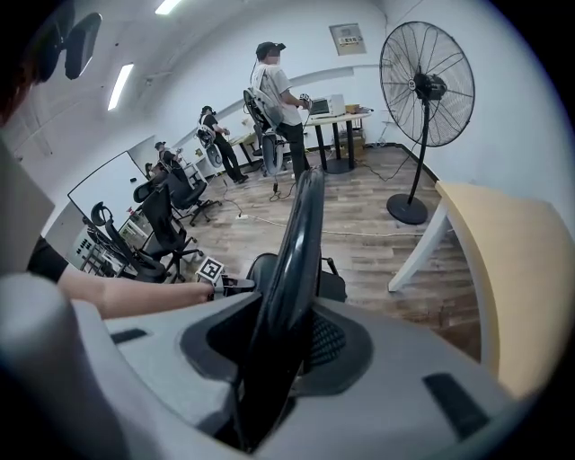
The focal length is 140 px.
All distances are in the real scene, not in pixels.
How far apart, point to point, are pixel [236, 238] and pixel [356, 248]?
4.2 feet
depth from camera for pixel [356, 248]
3.3 feet
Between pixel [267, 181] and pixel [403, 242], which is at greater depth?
pixel [267, 181]
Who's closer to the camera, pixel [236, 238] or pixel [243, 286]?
pixel [243, 286]
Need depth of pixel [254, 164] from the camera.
10.4 feet
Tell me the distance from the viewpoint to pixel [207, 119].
6.2 feet
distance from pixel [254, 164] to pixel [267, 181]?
3.9 feet
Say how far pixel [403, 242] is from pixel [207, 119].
10.9 feet
